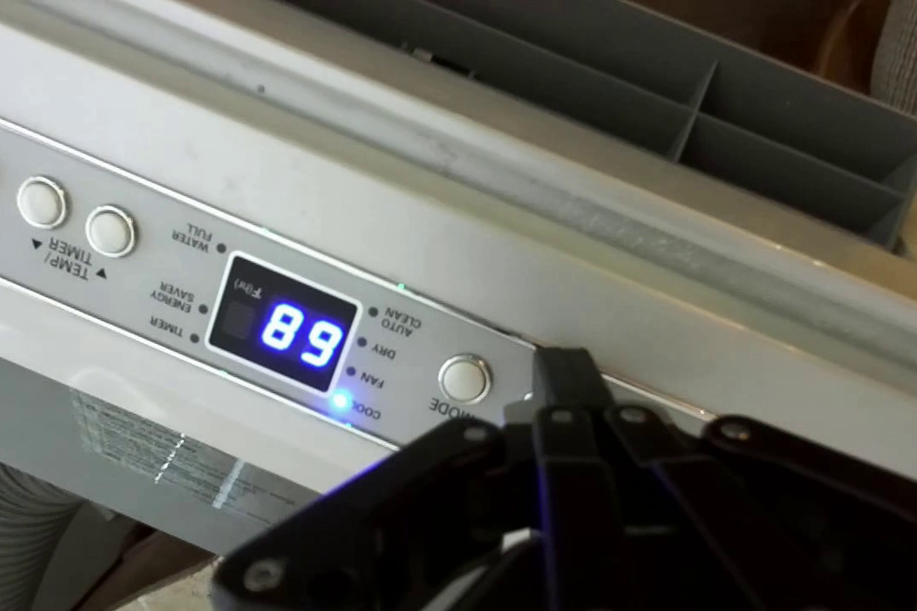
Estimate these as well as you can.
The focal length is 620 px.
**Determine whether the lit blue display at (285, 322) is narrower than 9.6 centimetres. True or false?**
True.

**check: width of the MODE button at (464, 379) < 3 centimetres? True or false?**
True.

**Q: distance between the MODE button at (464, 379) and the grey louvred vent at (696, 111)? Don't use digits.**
Thirteen centimetres.

